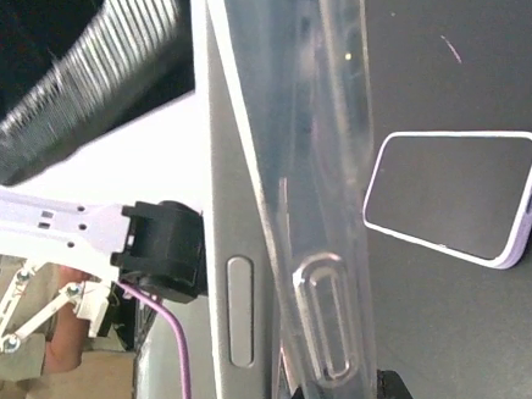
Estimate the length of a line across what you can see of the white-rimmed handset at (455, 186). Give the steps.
Actual size: about 7.6 cm
Edge pixels: (436, 249), (473, 132)
Size in the image = sqrt((473 - 436)^2 + (249 - 132)^2) = 123 px
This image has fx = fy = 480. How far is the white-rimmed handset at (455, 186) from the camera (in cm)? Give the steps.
Distance = focal length * actual size / size in the image = 480 * 7.6 / 123 = 29.7 cm
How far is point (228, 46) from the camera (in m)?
0.067
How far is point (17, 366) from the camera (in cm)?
149.5
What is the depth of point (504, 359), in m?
0.246
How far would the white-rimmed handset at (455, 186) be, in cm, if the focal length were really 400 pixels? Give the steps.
Distance = focal length * actual size / size in the image = 400 * 7.6 / 123 = 24.7 cm
